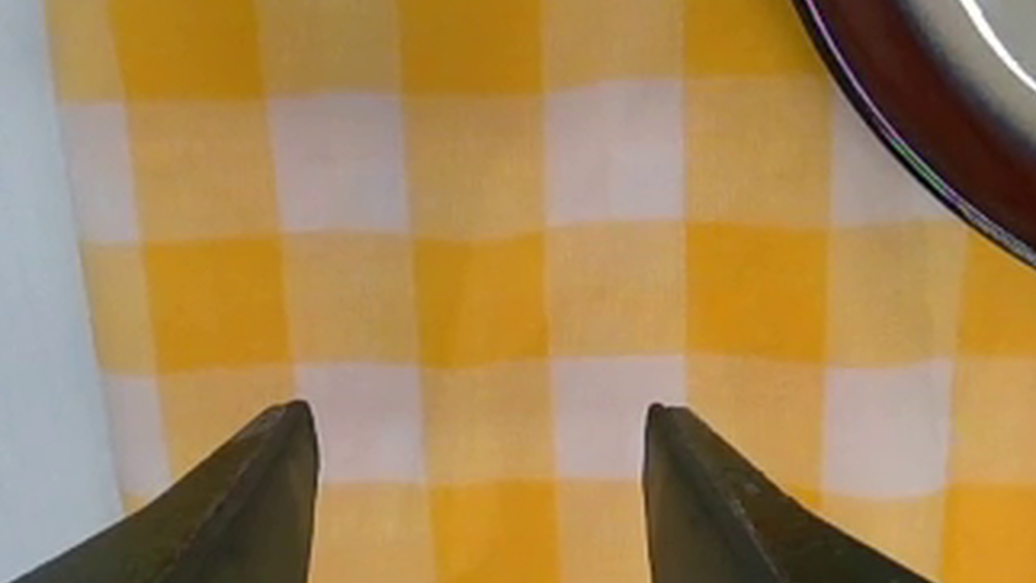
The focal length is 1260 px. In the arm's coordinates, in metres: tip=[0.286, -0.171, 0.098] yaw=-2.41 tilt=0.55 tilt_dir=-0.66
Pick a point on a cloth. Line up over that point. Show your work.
Cloth: pixel (469, 152)
Where the gripper would land: (530, 237)
Offset right in the picture ≈ -0.010 m
Offset up in the picture ≈ 0.014 m
Picture right, in the arm's axes = (cos(yaw), sin(yaw)) = (cos(-2.41), sin(-2.41)) = (-0.744, -0.668)
Picture up, in the arm's axes = (-sin(yaw), cos(yaw)) = (0.668, -0.744)
Move = offset right × picture right + offset up × picture up = -0.010 × (-0.744, -0.668) + 0.014 × (0.668, -0.744) = (0.017, -0.004) m
Target = tip + move = (0.286, -0.171) + (0.017, -0.004) = (0.303, -0.175) m
Length of the move = √(0.017² + (-0.004)²) = 0.017 m
Lined up before the move (within 0.02 m)? 0.017 < 0.02, so yes
